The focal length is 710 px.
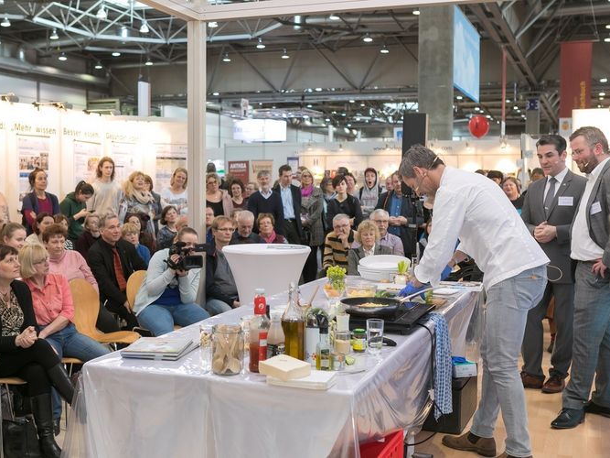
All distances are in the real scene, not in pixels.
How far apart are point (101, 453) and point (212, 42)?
15913mm

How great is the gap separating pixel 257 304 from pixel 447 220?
1.06 meters

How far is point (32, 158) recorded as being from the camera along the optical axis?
9.70m

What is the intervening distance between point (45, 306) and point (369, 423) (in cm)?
238

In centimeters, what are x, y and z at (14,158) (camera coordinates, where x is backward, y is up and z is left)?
(-942, 94, 389)

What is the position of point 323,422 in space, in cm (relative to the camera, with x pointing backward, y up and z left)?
(-210, -58, -5)

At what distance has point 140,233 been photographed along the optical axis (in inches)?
265

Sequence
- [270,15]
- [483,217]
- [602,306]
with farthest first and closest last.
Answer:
1. [270,15]
2. [602,306]
3. [483,217]

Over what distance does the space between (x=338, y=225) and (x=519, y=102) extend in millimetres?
19304

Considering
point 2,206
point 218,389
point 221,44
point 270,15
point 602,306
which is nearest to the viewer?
point 218,389

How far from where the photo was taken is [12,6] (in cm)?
1365

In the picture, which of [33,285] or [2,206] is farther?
[2,206]

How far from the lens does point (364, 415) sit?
2.20 m

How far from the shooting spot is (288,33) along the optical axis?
16.4 metres

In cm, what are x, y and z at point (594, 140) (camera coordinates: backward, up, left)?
(-368, 46, -150)

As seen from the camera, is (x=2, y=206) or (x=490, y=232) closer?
(x=490, y=232)

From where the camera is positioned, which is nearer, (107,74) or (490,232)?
(490,232)

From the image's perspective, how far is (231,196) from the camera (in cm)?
767

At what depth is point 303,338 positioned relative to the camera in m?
2.37

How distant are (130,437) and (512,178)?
575cm

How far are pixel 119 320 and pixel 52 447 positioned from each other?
7.57ft

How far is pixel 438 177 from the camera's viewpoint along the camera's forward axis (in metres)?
3.19

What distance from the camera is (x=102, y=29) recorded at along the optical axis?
47.1 feet
